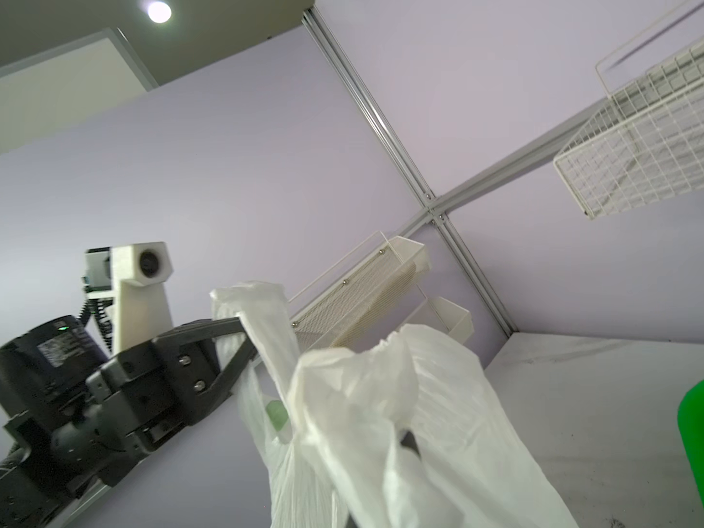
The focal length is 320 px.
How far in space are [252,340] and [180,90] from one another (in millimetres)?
691

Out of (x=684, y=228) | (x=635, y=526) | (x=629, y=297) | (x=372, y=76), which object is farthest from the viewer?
(x=372, y=76)

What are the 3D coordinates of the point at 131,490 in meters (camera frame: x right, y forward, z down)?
(-0.381, 0.623, 0.374)

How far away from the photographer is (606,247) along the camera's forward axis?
52.4 centimetres

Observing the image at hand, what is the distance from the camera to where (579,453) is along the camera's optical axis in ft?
1.519

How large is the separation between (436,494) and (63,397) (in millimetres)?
321

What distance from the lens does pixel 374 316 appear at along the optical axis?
64.7cm

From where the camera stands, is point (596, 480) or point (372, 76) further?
point (372, 76)

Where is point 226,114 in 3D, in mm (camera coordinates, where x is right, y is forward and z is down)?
(-269, 752, -309)

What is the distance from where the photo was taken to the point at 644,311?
0.525 m

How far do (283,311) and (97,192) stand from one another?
0.604 meters

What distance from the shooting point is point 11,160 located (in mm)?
636

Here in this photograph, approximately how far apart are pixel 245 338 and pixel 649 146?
1.694ft

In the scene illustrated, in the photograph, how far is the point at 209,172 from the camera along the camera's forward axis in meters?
0.724

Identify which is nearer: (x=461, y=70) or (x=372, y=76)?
(x=461, y=70)

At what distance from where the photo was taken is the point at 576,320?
0.664 meters

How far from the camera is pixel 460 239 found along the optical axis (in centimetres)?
84.8

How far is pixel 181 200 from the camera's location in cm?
70.3

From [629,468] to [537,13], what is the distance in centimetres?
59.6

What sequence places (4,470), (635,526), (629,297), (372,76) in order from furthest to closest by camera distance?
1. (372,76)
2. (629,297)
3. (635,526)
4. (4,470)

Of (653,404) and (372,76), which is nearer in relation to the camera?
(653,404)

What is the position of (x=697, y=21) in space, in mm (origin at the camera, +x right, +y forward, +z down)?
(363, 298, -238)

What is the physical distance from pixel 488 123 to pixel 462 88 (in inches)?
3.06
